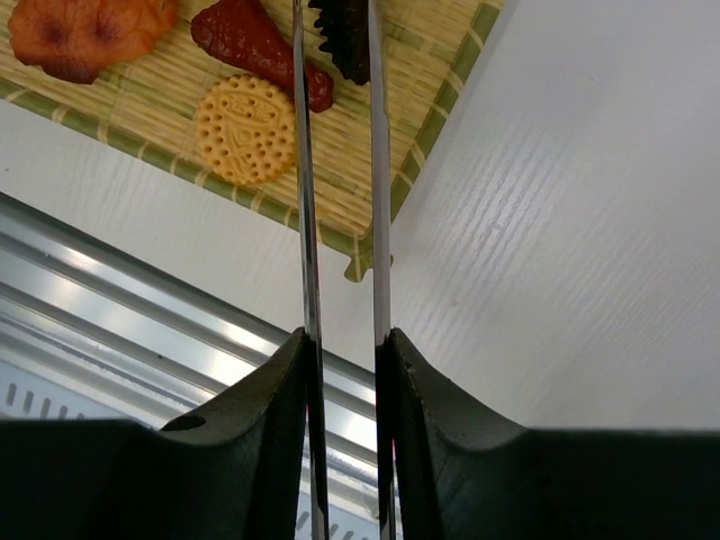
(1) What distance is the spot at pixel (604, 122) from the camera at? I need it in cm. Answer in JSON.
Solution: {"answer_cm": 19.5}
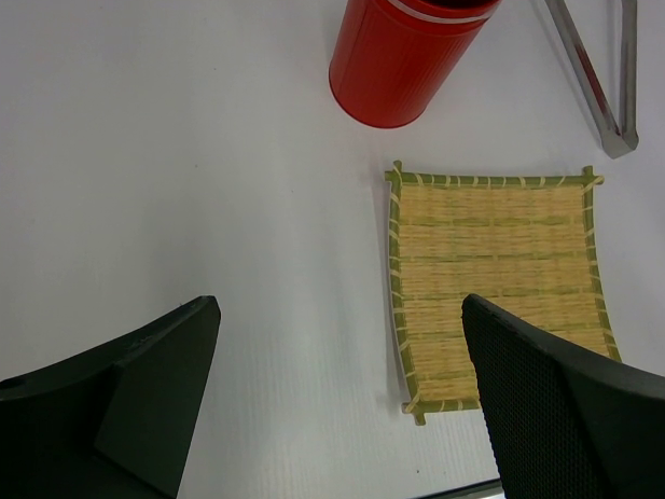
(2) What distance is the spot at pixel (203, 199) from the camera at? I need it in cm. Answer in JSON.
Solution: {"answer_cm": 36.5}
